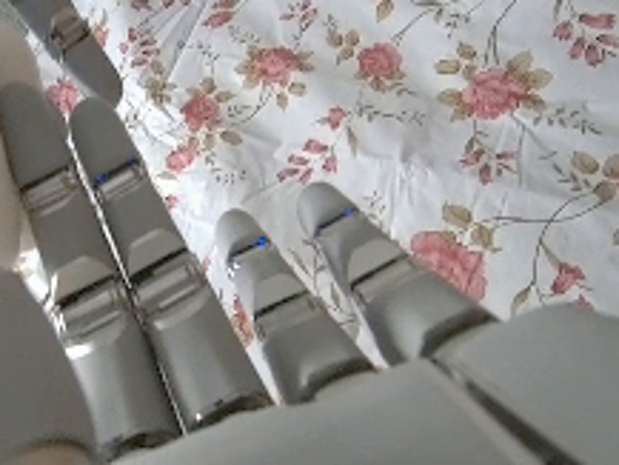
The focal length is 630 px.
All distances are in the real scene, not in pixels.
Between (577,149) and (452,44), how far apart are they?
6.65 inches

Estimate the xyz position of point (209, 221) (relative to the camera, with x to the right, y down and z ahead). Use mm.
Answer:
(-118, -12, 719)

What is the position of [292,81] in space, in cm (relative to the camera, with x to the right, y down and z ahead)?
(-2.8, -16.6, 78.2)

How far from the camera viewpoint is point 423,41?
0.775 m

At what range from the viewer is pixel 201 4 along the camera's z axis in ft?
2.839

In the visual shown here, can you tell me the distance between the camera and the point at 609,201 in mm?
669

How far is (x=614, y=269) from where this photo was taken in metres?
0.643

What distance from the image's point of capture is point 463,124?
2.385 feet

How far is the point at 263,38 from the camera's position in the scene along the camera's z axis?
2.683 feet

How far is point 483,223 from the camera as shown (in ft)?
2.218

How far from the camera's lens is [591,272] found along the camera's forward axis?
645 mm

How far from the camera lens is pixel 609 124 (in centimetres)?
69.9

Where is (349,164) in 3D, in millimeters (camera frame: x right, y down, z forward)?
(35, -68, 726)
